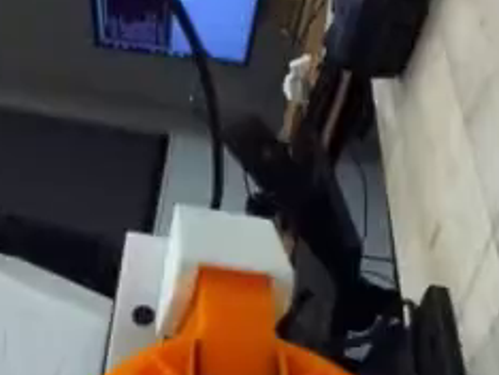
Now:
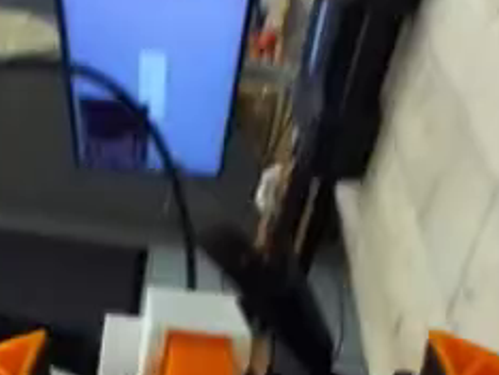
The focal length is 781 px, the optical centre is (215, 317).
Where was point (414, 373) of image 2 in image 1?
[451, 290]
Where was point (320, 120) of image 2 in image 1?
[360, 10]
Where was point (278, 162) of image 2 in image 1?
[308, 51]
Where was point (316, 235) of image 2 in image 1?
[346, 128]
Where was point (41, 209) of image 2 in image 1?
[57, 91]
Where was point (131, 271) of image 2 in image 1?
[149, 159]
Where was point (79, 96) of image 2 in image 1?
out of view
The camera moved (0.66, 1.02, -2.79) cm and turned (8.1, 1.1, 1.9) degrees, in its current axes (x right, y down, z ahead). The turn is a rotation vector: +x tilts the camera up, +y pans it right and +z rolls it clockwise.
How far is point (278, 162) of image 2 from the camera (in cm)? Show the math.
Match in image 1: (308, 51)
Lens distortion: small
Without the rotation = (308, 51) rotated by (-8.1, -1.1, -1.9) degrees = (283, 167)
Disparity in x = 283 - 278 = 5 px, too small to triangulate
Depth: about 211.0 cm
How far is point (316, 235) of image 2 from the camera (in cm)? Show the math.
Match in image 1: (346, 128)
Lens distortion: small
Without the rotation = (346, 128) rotated by (-8.1, -1.1, -1.9) degrees = (323, 238)
Disparity in x = 323 - 316 = 7 px, too small to triangulate
Depth: about 166.1 cm
